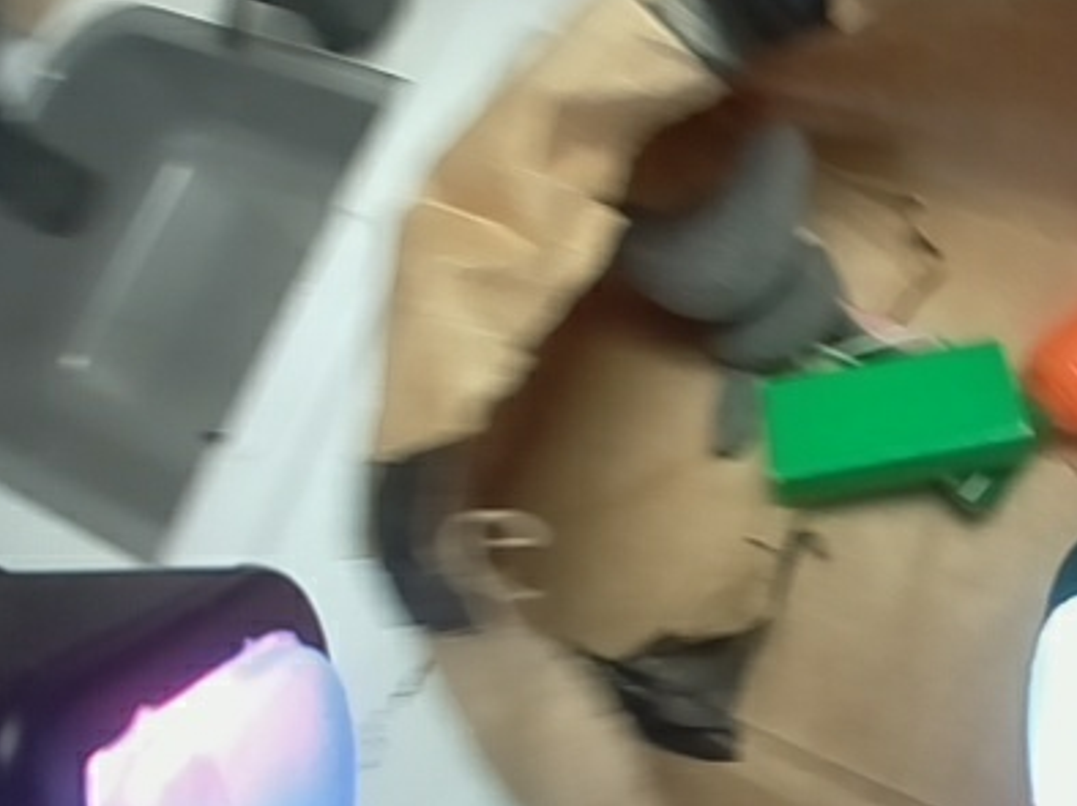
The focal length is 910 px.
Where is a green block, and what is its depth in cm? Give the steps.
Pixel: (881, 427)
Edges: (769, 447), (1024, 400)
Size in pixels = √((1024 - 769)² + (447 - 400)²) = 259 px
Real size ≈ 6.0 cm
Depth = focal length × real size / size in pixels = 910 × 6.0 / 259 = 21.1 cm
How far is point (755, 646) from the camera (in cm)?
22.6
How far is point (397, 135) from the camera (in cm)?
29.2
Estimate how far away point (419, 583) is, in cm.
13.1
